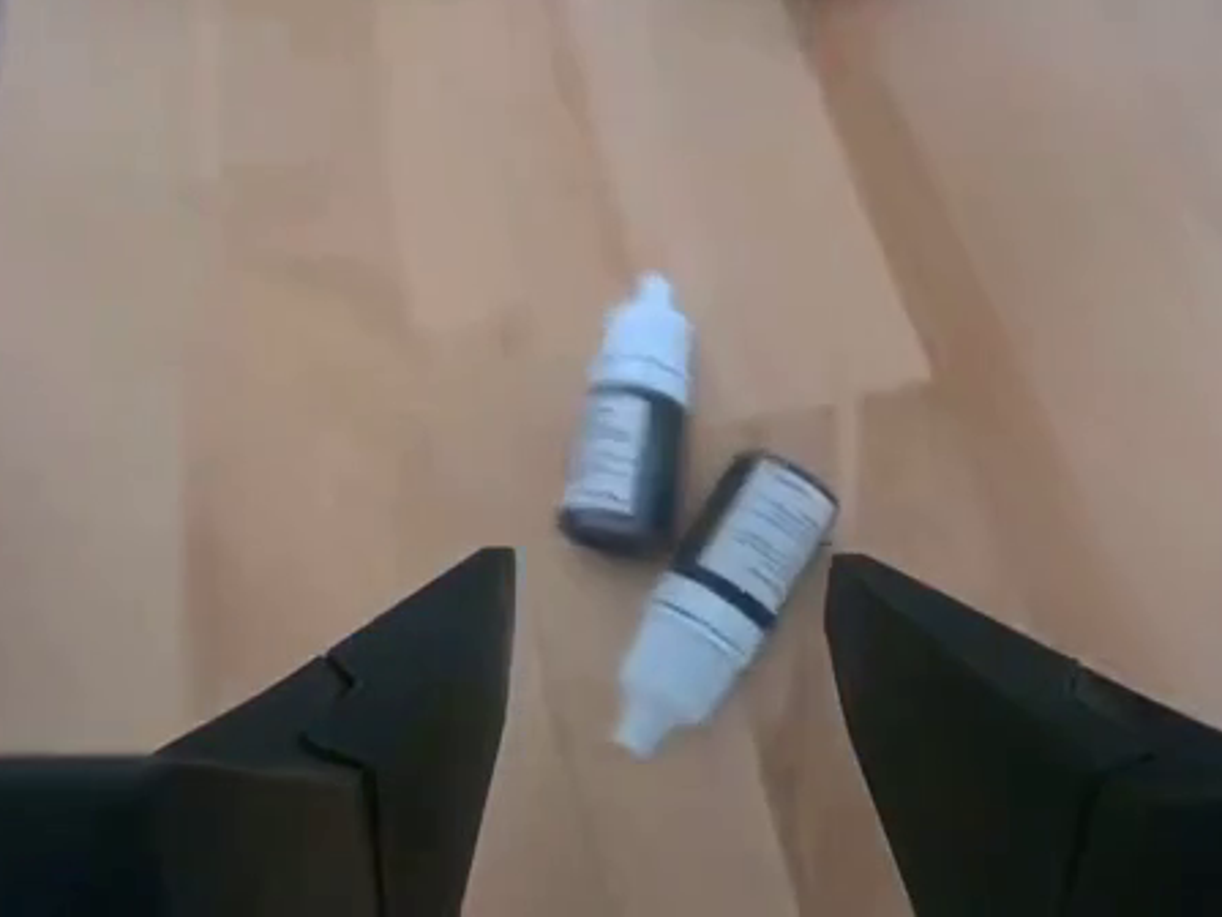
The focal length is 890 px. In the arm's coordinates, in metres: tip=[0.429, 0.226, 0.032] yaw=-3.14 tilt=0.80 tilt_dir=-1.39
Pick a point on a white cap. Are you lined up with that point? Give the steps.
White cap: at (647, 342)
Going straight down, the gripper lands at: (707, 623)
Offset right in the image ≈ -0.009 m
Offset up in the image ≈ 0.050 m
Image right, in the arm's axes = (cos(yaw), sin(yaw)) = (cos(-3.14), sin(-3.14)) = (-1.000, -0.002)
Image up, in the arm's axes = (-sin(yaw), cos(yaw)) = (0.002, -1.000)
Move = offset right × image right + offset up × image up = -0.009 × (-1.000, -0.002) + 0.050 × (0.002, -1.000) = (0.009, -0.050) m
Target = tip + move = (0.429, 0.226) + (0.009, -0.050) = (0.438, 0.176) m
Length of the move = √(0.009² + (-0.050)²) = 0.051 m
Lined up (within 0.02 m)? 0.051 ≥ 0.02, so no
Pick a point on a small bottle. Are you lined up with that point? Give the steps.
Small bottle: at (756, 536)
Going straight down, the gripper lands at: (707, 623)
Offset right in the image ≈ 0.008 m
Offset up in the image ≈ 0.013 m
Image right, in the arm's axes = (cos(yaw), sin(yaw)) = (cos(-3.14), sin(-3.14)) = (-1.000, -0.002)
Image up, in the arm's axes = (-sin(yaw), cos(yaw)) = (0.002, -1.000)
Move = offset right × image right + offset up × image up = 0.008 × (-1.000, -0.002) + 0.013 × (0.002, -1.000) = (-0.008, -0.013) m
Target = tip + move = (0.429, 0.226) + (-0.008, -0.013) = (0.421, 0.213) m
Length of the move = √((-0.008)² + (-0.013)²) = 0.015 m
Lined up (within 0.02 m)? 0.015 < 0.02, so yes
